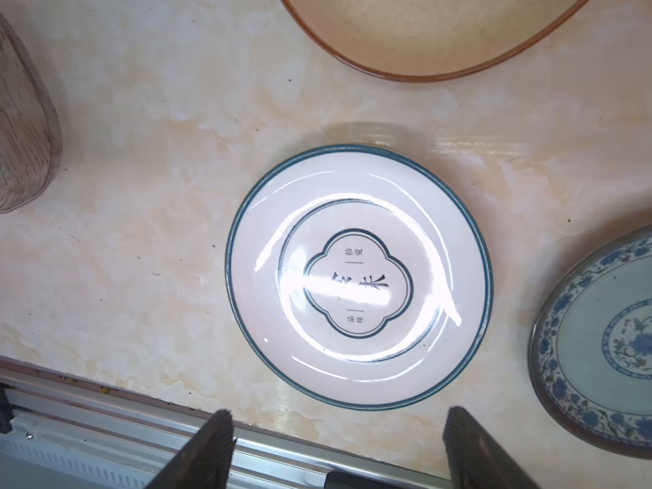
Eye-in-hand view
> Can you confirm the matching plate near (358, 269) lies to the right of the end effector? Yes or no?
yes
> How much reach is still needed along the approach axis to get level with the matching plate near (358, 269), in mm?
124 mm
